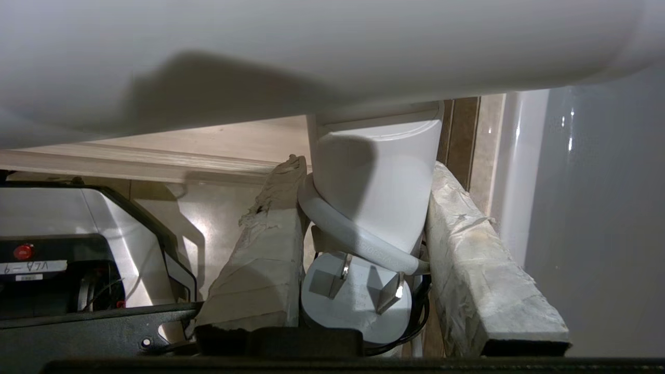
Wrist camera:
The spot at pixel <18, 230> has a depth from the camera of 69.4 cm.
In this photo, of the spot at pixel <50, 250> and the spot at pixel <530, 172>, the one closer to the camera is the spot at pixel <530, 172>.
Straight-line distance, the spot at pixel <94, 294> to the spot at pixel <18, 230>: 20.8 cm.
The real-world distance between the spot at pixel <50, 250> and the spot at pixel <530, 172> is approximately 96.2 cm.
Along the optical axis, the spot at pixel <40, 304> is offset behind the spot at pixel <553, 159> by 21.3 cm.
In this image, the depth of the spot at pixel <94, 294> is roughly 78.2 cm.
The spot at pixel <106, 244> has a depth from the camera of 77.8 cm.
